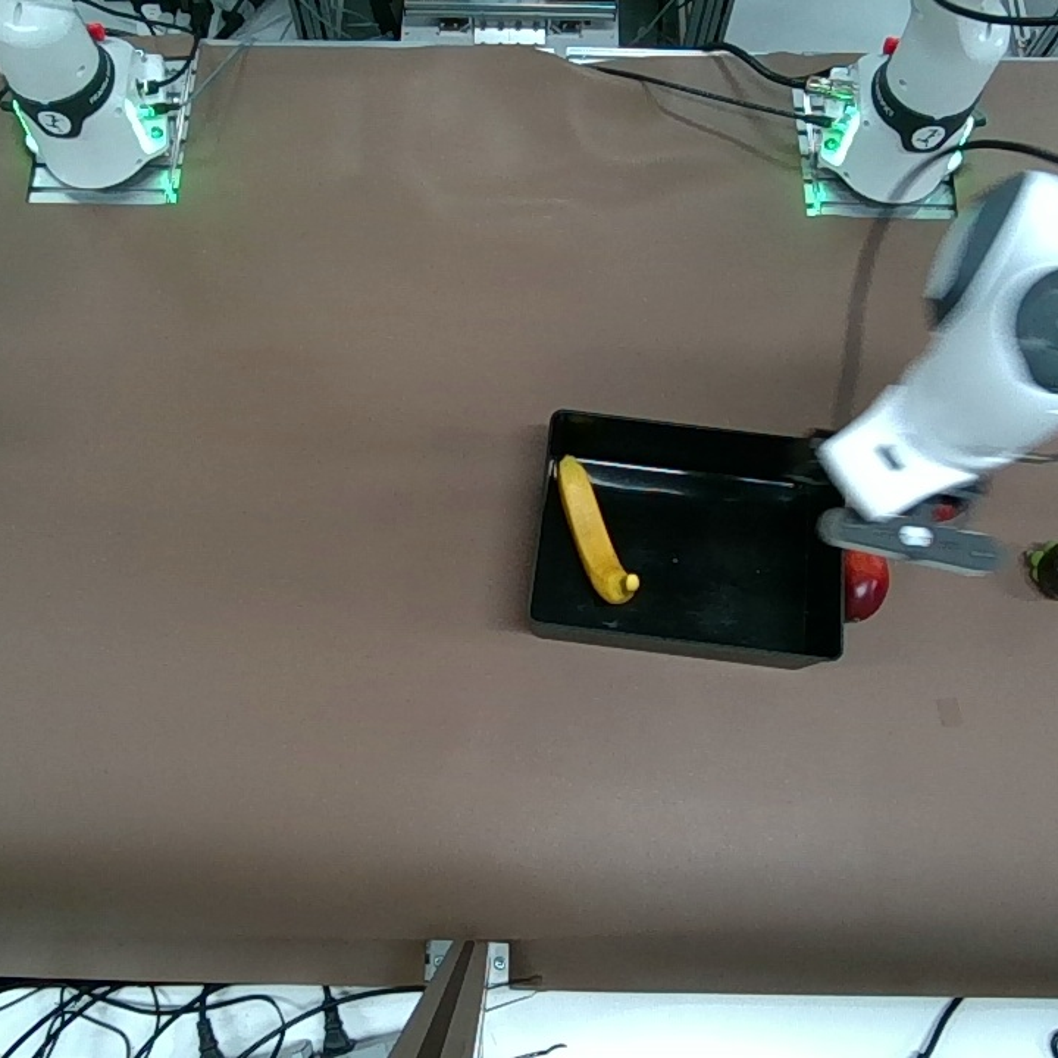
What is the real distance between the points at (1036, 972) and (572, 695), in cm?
53.5
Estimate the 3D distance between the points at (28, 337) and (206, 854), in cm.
67.3
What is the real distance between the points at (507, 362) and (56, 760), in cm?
68.5
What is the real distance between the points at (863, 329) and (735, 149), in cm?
30.5
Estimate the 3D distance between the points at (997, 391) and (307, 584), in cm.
75.4
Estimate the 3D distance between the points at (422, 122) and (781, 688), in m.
0.86
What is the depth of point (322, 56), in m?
1.33
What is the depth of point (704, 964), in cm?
96.4
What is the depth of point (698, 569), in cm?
109.3
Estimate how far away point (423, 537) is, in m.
1.11
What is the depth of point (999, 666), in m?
1.06
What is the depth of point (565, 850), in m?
1.00
